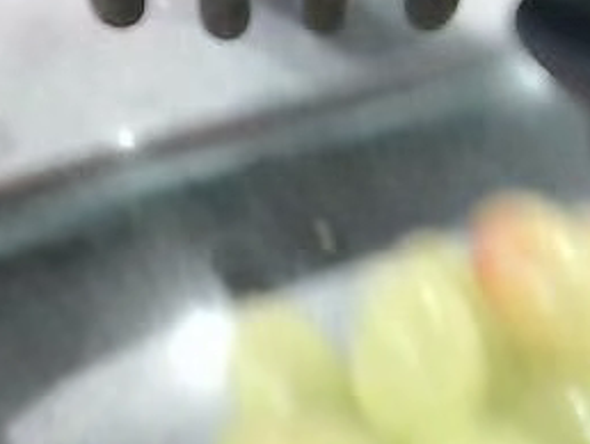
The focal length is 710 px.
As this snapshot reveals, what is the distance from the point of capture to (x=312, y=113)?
228 mm

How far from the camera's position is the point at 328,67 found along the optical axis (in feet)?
0.800

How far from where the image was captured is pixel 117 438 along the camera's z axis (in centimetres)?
19.5

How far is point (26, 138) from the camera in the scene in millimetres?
235

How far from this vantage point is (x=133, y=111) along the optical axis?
9.38 inches

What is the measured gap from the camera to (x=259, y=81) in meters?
0.243

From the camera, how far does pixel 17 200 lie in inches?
8.68

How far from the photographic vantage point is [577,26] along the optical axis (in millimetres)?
56
